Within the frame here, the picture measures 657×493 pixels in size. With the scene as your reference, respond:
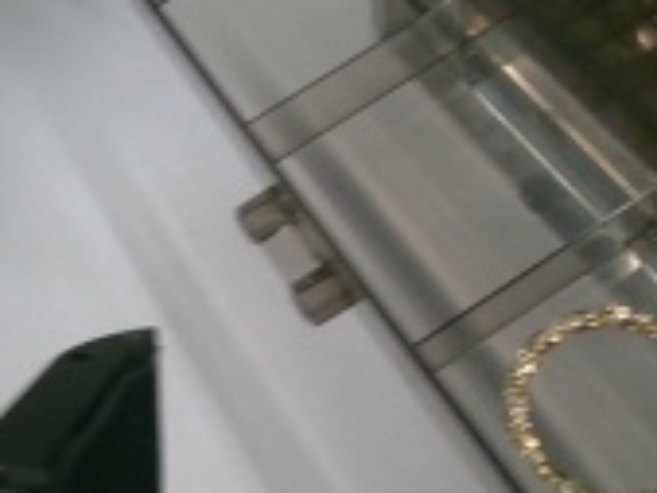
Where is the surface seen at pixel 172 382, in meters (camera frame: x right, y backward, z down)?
(-0.049, -0.264, 0.043)

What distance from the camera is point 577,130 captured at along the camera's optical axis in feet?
0.957

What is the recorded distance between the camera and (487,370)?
0.250 m

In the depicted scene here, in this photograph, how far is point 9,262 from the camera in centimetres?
30.0

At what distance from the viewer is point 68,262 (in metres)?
0.296

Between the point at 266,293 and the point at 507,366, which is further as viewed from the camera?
the point at 266,293

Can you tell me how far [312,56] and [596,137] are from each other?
11.2 cm

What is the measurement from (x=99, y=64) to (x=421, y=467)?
0.694ft

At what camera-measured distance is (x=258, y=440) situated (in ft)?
0.818

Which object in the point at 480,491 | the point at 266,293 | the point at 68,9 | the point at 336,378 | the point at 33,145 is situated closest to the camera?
the point at 480,491

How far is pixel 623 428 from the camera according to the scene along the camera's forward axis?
0.767ft

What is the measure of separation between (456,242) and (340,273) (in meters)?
0.108

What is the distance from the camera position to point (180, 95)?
0.331 m

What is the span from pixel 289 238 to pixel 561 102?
0.484 feet

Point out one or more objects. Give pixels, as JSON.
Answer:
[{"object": "gold bangle", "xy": [592, 405]}, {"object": "divided drawer", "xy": [375, 106]}]

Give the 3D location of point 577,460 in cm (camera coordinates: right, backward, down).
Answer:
(7.0, -23.1, 6.0)

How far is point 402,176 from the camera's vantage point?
0.966 feet

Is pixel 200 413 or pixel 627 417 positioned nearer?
pixel 627 417
